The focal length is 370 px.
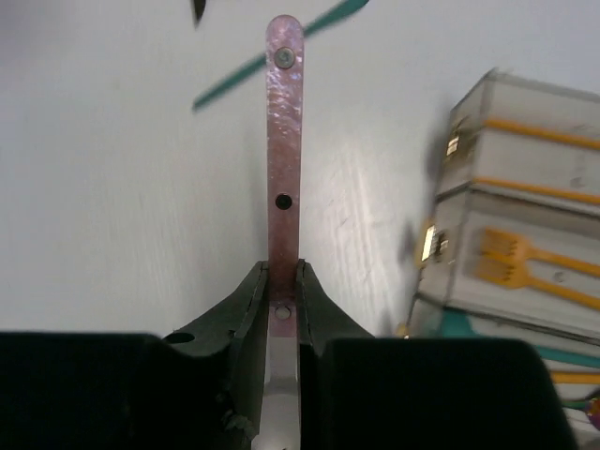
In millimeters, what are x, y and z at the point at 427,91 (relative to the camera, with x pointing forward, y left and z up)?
(304, -106, 116)

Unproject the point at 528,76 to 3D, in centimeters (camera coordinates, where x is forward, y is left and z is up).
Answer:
(30.2, -19.0, 12.8)

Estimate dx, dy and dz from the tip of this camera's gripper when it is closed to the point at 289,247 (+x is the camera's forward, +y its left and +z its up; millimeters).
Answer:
(-16, -2, 10)

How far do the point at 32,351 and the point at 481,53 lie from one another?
361mm

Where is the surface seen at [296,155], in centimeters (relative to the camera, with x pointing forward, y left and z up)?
(12.3, 0.1, 2.5)

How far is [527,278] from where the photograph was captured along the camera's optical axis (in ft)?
0.941

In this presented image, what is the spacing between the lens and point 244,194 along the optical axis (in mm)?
305

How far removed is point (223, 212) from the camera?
1.002 feet

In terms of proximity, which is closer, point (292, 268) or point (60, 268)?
point (292, 268)

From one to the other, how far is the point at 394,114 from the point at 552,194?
142 mm

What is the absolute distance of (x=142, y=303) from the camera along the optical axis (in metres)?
0.304

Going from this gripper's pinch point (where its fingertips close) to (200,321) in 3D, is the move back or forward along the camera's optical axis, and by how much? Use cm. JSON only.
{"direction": "back", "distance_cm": 6.2}

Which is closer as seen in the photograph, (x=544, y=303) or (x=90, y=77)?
(x=544, y=303)

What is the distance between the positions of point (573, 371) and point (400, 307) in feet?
0.470

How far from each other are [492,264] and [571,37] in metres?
0.203

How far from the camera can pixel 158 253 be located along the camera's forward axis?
30.5 centimetres

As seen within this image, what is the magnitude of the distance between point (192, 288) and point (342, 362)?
0.288 meters

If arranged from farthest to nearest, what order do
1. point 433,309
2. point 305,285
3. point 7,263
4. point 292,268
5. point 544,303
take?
point 7,263
point 544,303
point 433,309
point 292,268
point 305,285

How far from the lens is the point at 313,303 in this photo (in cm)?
9.9

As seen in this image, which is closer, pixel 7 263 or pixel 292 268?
pixel 292 268

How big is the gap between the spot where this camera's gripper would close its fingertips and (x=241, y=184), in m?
0.171

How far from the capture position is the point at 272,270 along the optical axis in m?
0.135

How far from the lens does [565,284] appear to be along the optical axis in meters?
0.290

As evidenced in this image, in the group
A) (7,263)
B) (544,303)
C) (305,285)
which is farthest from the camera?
(7,263)

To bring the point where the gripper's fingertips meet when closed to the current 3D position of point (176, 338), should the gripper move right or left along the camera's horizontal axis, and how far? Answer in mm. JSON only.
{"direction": "left", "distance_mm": 18}

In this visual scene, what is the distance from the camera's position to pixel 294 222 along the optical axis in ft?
0.429

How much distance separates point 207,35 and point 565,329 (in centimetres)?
38.2
